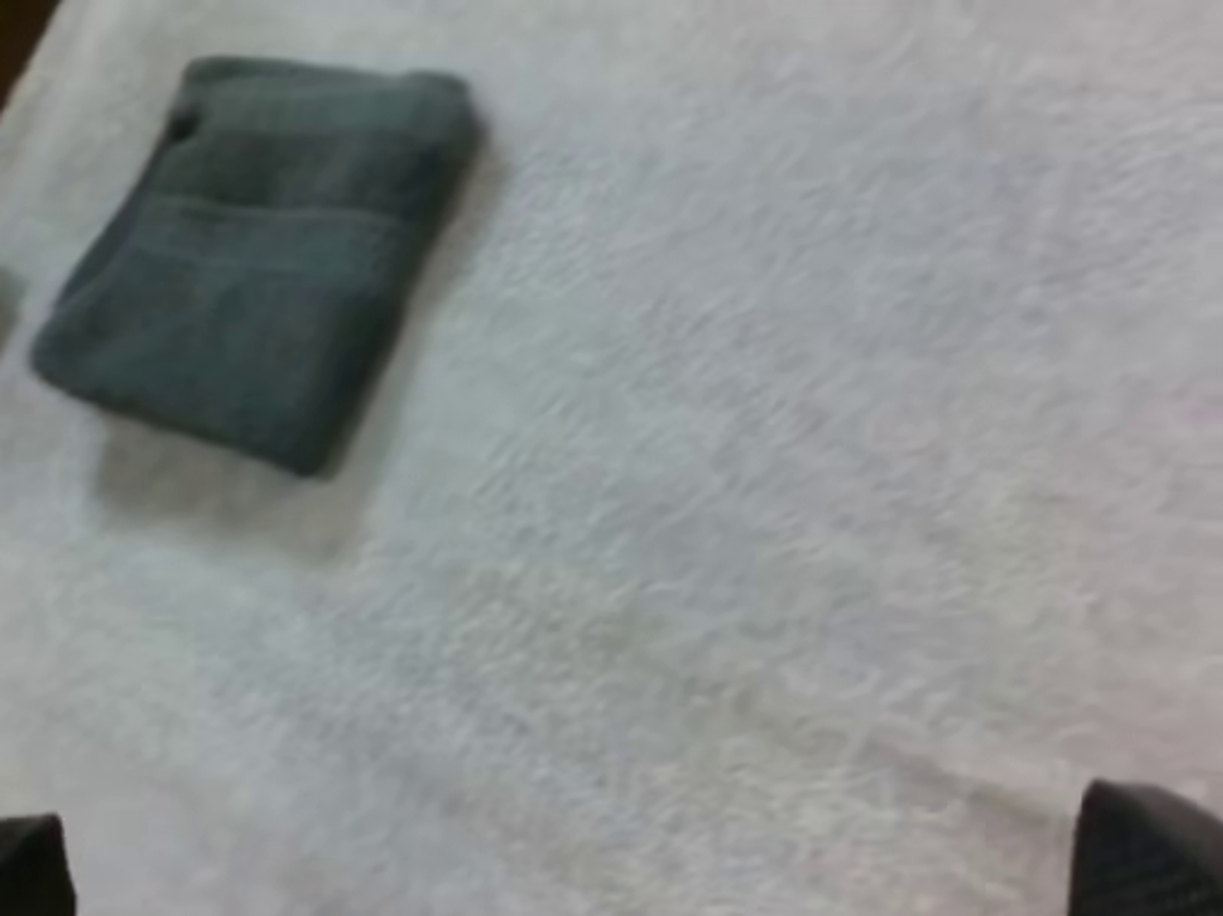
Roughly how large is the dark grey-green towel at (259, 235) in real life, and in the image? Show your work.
True size ≈ 14.6 cm
Edge pixels: (176, 430), (331, 69)
Size in the image = sqrt((331 - 176)^2 + (430 - 69)^2) = 393 px
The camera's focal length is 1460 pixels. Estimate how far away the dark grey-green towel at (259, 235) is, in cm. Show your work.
Depth = focal length * true size / size in the image = 1460 * 14.6 / 393 = 54.2 cm
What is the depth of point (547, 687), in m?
0.437
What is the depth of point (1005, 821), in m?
0.362
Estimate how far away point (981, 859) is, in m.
0.362
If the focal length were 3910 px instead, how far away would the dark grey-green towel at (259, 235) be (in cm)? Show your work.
Depth = focal length * true size / size in the image = 3910 * 14.6 / 393 = 145.3 cm
